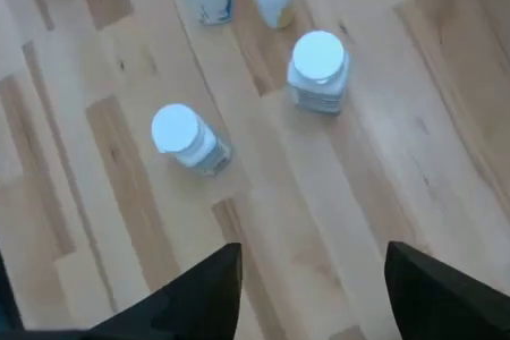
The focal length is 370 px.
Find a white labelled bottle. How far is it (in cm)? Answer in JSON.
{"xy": [272, 16], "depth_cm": 34.8}
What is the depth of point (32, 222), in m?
0.387
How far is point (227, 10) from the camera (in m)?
0.365
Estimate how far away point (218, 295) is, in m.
0.079
